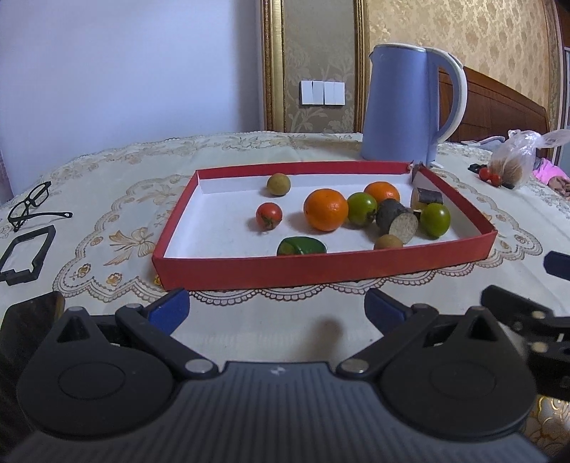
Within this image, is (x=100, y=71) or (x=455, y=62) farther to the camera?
(x=100, y=71)

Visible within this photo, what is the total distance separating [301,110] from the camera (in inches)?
35.08

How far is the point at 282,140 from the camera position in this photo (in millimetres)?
603

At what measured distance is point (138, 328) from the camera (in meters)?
0.075

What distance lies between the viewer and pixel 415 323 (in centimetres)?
7.8

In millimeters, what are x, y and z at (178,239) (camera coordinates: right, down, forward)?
(-95, 13, 241)

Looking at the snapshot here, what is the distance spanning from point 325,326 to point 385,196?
0.169 meters

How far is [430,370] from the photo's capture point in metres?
0.051

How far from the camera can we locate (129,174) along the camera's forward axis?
0.443 metres

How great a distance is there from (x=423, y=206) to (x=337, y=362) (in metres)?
0.202

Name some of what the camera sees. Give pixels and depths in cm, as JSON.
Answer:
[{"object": "small tomato", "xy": [269, 214], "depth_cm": 25.6}, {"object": "red tray", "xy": [321, 266], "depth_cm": 19.1}, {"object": "blue kettle", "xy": [410, 107], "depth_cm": 37.7}]

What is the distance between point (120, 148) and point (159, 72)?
0.374 meters

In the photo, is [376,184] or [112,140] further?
[112,140]

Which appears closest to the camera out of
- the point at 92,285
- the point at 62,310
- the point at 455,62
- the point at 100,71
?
the point at 62,310

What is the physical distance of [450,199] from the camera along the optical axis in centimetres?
27.5

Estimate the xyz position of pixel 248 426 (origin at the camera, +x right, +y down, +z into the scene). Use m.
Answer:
(-0.005, 0.038, 0.039)

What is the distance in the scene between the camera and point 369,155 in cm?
46.6

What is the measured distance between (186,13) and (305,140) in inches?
27.54
